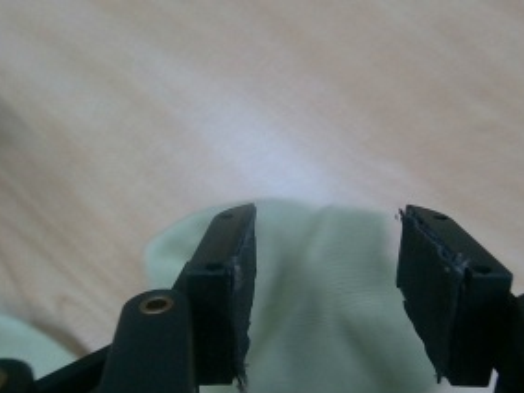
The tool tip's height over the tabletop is 1.6 inches.
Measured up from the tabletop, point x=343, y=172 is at 0.0 inches.
